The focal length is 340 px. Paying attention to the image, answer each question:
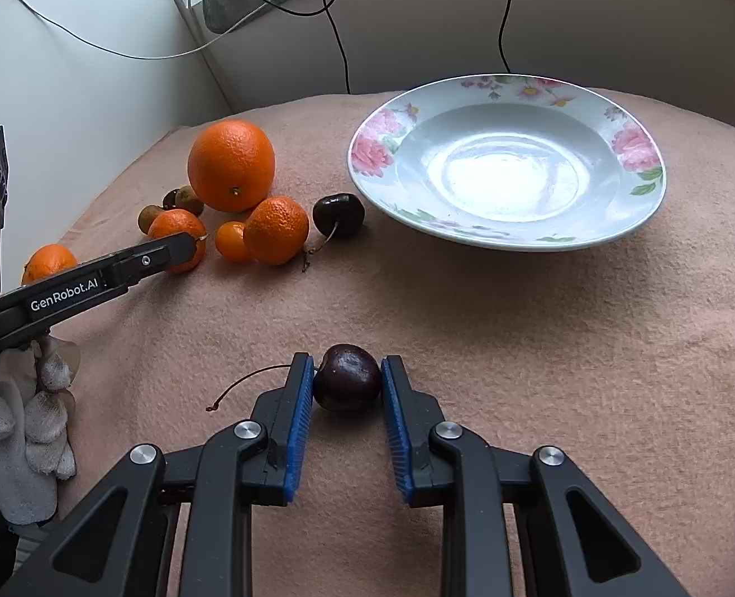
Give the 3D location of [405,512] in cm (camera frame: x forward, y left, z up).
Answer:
(9.6, -1.3, -6.9)

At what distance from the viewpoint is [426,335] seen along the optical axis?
0.442 feet

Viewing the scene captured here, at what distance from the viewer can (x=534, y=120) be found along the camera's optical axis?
0.189 m

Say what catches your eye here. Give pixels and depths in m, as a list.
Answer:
- dark cherry (347, 385): 0.111 m
- flowered plate (508, 163): 0.183 m

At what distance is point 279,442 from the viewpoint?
7.5cm

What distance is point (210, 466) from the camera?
0.062 meters

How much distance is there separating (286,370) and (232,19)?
0.548m

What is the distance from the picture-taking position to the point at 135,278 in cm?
14.4

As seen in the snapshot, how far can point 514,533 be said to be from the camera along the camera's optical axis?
86 millimetres

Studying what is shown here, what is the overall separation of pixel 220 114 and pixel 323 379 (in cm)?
61.0

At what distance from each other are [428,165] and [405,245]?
0.061 meters

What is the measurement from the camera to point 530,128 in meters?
0.191

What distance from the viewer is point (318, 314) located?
154 mm

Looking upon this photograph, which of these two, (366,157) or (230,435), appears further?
(366,157)

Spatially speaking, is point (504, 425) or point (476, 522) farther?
point (504, 425)

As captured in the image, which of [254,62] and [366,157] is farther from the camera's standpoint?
[254,62]

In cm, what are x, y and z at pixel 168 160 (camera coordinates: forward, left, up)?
(35.6, 24.9, 17.3)

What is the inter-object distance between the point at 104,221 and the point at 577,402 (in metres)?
0.457
